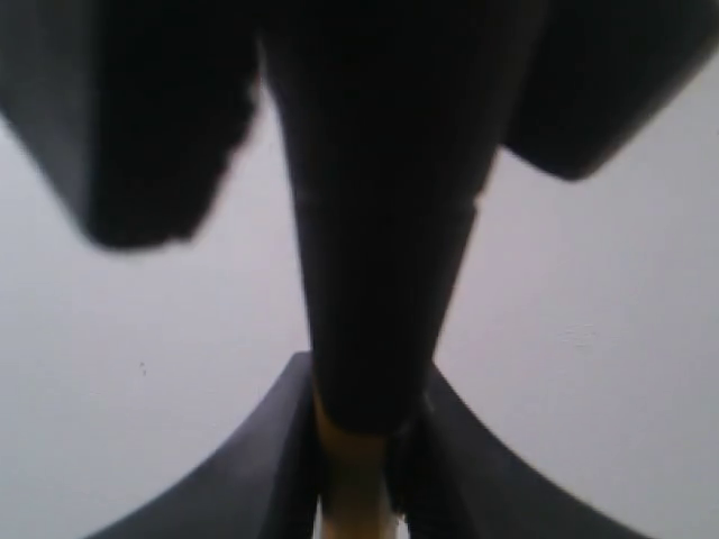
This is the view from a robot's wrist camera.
- Can you tell if the spot at (233, 501) is closer to the camera than the spot at (136, 456)? Yes or no?
- yes
- Can you tell if the spot at (618, 518) is closer to the camera than the spot at (597, 263)? Yes or no?
- yes
- Can you tell if the spot at (27, 325) is closer to the camera than the spot at (547, 456)? Yes or no?
- no
- Estimate, in the real 3D scene, the distance from the spot at (233, 501) to the spot at (618, 518). Reply in plain English.
- Somewhere around 33.5 cm.
- So how far away from us is the spot at (526, 382) in this picture? Reply in plain English.
- Around 36.7 cm.
